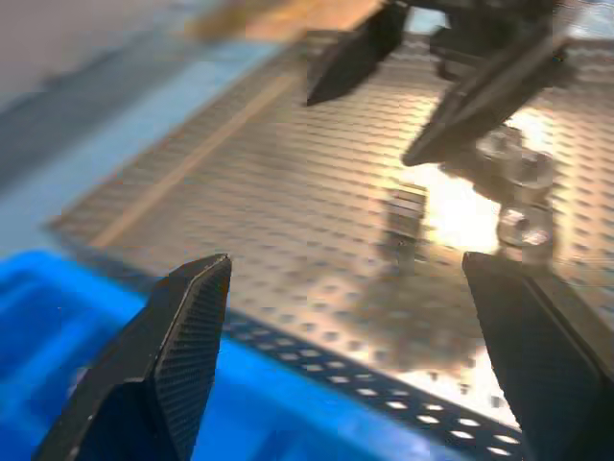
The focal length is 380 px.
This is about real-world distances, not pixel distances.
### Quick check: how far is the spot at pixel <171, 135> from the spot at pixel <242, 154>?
roughly 7.0 cm

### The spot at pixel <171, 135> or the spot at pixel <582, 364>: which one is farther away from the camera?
the spot at pixel <171, 135>

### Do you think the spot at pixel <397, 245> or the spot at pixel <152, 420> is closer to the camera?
the spot at pixel <152, 420>

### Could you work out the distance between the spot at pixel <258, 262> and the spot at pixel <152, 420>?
roughly 20.6 cm

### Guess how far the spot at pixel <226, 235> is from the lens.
roughly 29.4 cm

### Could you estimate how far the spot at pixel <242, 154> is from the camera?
roughly 37.8 cm

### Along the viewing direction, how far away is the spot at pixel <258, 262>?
roughly 26.7 cm

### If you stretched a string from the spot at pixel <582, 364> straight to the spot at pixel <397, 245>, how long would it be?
roughly 19.9 cm

